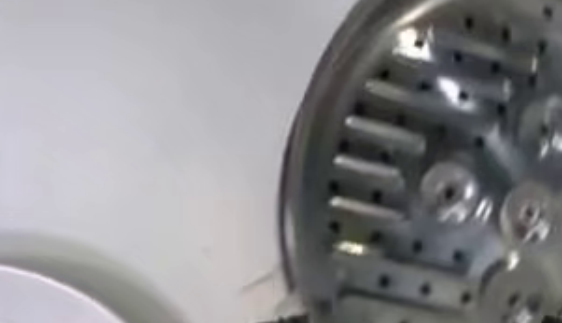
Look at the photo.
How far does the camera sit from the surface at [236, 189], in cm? 48.8 cm or so.
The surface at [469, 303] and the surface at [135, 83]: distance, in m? Around 0.302 m, point to point.
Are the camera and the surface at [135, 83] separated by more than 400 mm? Yes
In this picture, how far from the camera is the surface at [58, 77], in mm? Roughly 493 mm.
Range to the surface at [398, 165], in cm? Somewhere near 34.3 cm.
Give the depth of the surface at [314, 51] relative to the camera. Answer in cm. It's about 50.4 cm away.
